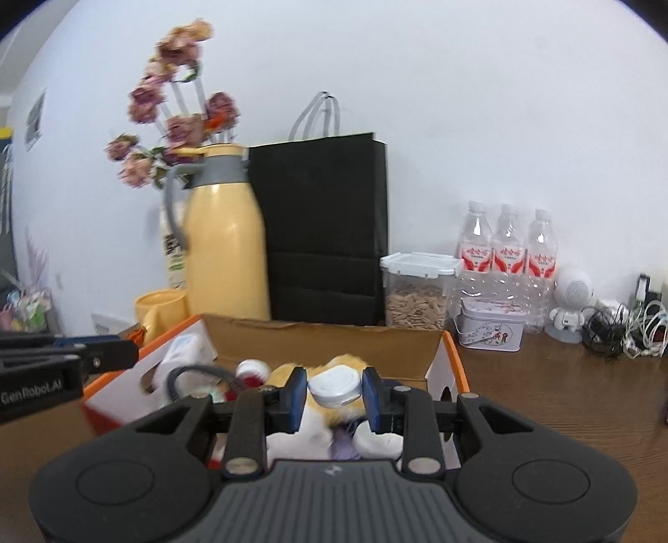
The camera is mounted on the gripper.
<question>What's the depth of point x=230, y=77 in this frame? Use centimeters. Reply in plain English.</question>
<answer>The depth is 57.3 cm.</answer>
<question>please estimate depth for point x=353, y=329
Use centimeters. Reply in plain English.</question>
<answer>Depth: 36.6 cm.</answer>
<question>Depth to point x=538, y=206, please. Use centimeters. Reply in plain English.</question>
<answer>That's 46.7 cm.</answer>
<question>What's the z-distance of point x=196, y=412 from the camera? Use centimeters. Reply in plain English.</question>
<answer>7.7 cm, roughly.</answer>
<question>From this vantage point, how far off is point x=470, y=296? Use centimeters. Reply in plain English.</question>
<answer>49.9 cm or so.</answer>
<question>Can you tell if point x=561, y=376 is more than 20 cm away from the camera? (Y/N)</question>
<answer>Y</answer>
<question>what is distance of point x=363, y=189 to the camera
Use centimeters. Reply in plain English.</question>
<answer>Roughly 45.6 cm from the viewpoint.</answer>
<question>What's the as-the-crow-flies distance from point x=538, y=206 to point x=470, y=296? Use centimeters. Reply in plain English.</question>
<answer>roughly 22.3 cm</answer>
